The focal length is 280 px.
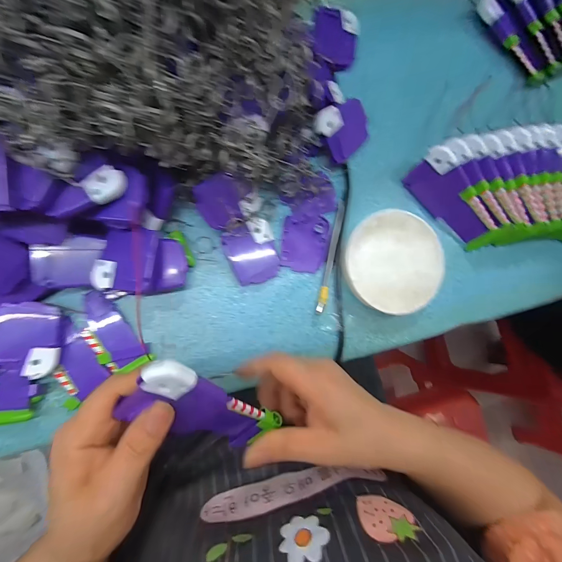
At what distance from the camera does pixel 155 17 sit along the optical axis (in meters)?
0.172

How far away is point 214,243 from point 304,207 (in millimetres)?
104

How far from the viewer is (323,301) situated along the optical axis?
0.292 m

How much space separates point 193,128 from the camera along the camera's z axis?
0.688ft

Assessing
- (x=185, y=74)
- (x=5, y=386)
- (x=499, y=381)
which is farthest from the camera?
(x=499, y=381)

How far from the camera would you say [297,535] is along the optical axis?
0.661 ft

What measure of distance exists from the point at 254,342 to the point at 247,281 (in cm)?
6.5

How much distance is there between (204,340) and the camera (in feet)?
0.950

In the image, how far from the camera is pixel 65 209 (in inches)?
8.45

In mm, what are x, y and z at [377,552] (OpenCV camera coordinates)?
(61, 174, 181)

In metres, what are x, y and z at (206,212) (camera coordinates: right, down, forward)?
(-0.070, -0.064, 0.266)

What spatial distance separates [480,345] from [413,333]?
979mm

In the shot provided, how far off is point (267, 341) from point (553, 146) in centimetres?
37.6

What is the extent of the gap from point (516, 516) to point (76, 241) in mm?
450

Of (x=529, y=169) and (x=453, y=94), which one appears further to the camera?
(x=453, y=94)

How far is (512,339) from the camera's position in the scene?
2.173 ft

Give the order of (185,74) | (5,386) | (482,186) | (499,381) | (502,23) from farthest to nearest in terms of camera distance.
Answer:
(499,381) > (502,23) > (482,186) > (5,386) > (185,74)

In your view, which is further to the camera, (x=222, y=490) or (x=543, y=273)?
(x=543, y=273)

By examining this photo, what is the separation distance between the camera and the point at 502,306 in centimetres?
34.2

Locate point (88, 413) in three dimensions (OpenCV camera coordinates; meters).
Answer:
(-0.115, 0.079, 0.169)

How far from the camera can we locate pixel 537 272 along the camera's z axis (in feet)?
1.147

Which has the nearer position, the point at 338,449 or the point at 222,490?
the point at 338,449

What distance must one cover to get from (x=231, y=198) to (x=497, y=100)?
356 millimetres
